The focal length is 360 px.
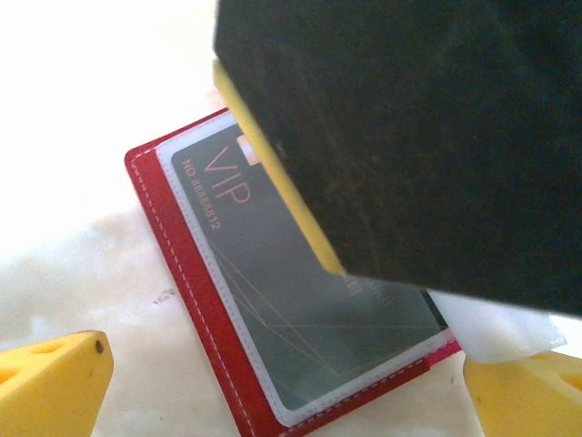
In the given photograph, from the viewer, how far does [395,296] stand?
0.365 ft

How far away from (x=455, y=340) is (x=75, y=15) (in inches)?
7.07

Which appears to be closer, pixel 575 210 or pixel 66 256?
pixel 575 210

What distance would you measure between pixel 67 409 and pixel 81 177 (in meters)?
0.08

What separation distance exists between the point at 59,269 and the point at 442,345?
4.97 inches

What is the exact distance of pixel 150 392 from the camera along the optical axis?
0.11 metres

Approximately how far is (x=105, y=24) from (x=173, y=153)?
63 mm

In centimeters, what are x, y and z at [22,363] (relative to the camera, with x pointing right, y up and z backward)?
(-5.3, -2.9, -7.2)

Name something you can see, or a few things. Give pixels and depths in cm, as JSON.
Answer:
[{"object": "open card holder", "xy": [195, 309], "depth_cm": 11.4}]

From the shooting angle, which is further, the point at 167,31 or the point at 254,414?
the point at 167,31

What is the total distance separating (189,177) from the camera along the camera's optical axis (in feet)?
0.40

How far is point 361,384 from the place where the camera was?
0.353 ft

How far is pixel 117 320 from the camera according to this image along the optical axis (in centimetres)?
11.5

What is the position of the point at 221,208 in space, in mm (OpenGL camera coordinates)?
(-21, 4, -118)

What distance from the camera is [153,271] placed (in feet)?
0.39

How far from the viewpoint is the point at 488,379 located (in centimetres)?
8.4

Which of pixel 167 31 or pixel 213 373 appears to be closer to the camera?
pixel 213 373

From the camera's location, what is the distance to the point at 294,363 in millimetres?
109
